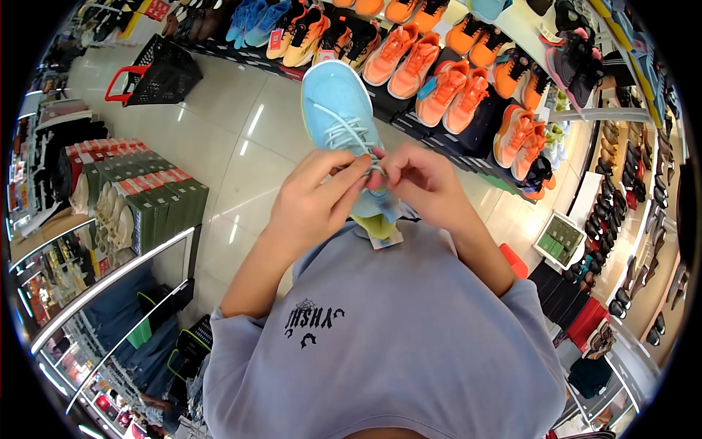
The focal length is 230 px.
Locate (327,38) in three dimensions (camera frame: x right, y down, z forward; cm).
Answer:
(-9.4, -67.1, 65.6)

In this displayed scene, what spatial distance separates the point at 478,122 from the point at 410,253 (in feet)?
2.808

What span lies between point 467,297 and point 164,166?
2.027 m

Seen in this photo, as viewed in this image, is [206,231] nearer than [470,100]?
No

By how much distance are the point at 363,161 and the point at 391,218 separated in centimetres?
7.6

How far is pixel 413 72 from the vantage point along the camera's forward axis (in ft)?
2.052

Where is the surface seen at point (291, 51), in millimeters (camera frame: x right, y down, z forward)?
(-253, -673, 720)

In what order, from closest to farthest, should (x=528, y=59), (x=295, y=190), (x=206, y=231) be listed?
1. (x=295, y=190)
2. (x=528, y=59)
3. (x=206, y=231)

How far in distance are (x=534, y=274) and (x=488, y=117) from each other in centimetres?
158.3

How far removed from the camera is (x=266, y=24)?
0.630m

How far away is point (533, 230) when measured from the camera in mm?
1528

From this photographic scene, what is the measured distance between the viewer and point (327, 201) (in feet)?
0.673

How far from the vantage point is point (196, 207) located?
138.5 centimetres

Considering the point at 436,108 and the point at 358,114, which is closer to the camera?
the point at 358,114

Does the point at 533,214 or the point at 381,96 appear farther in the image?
the point at 533,214

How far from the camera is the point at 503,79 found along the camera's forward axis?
0.638 meters

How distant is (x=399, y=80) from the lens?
65.8cm

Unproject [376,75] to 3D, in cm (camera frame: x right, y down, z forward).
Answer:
(8.0, -47.2, 65.1)

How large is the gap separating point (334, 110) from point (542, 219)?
2.125m

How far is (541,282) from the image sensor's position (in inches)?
57.97

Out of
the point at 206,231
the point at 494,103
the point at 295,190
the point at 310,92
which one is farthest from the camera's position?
the point at 206,231

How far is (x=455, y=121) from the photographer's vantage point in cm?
67.9

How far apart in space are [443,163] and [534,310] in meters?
0.234
